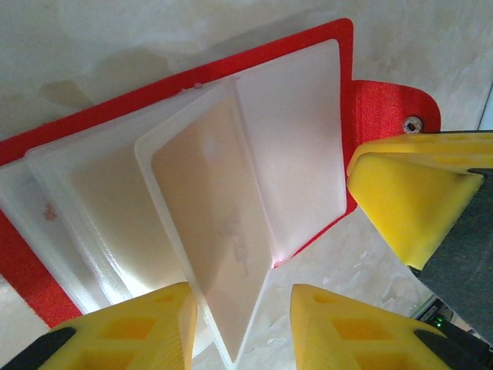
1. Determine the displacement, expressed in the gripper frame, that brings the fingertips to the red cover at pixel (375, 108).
6 cm right, 4 cm up, 8 cm forward
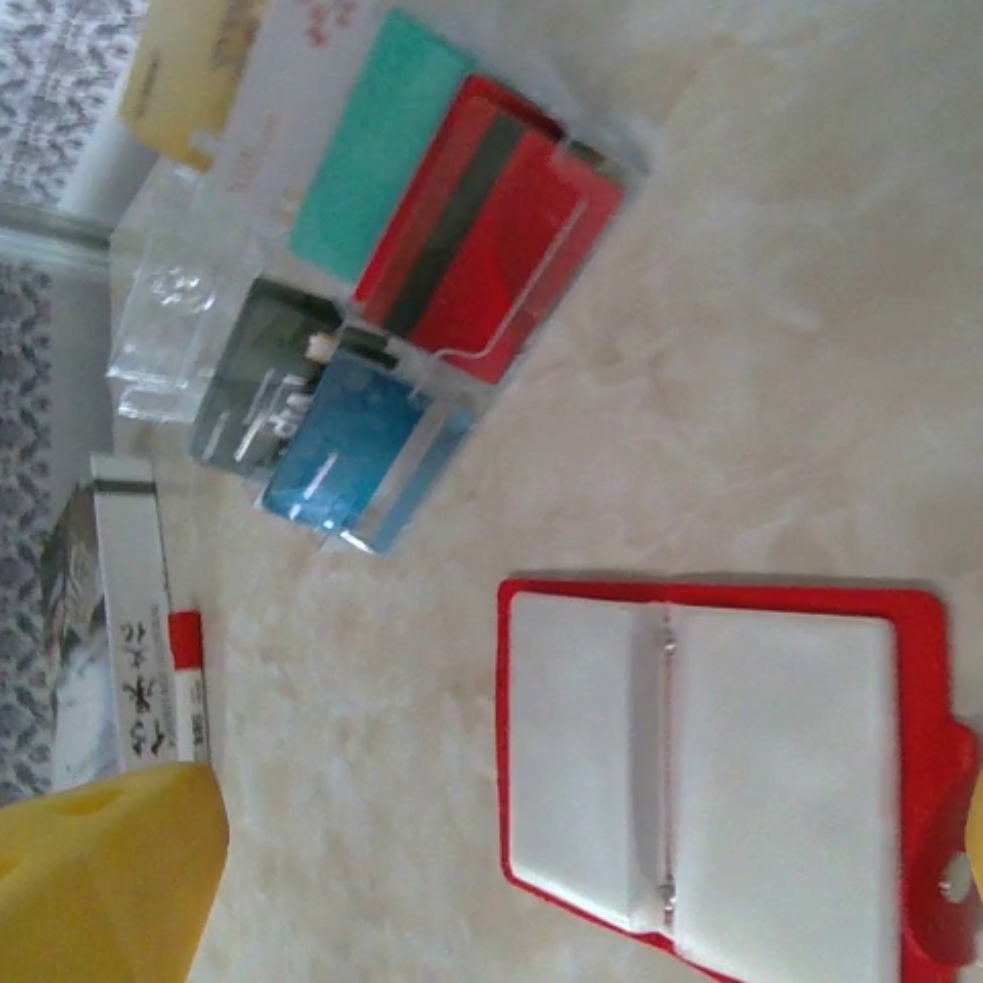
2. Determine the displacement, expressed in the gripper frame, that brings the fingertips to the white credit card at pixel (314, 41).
9 cm left, 9 cm up, 21 cm forward
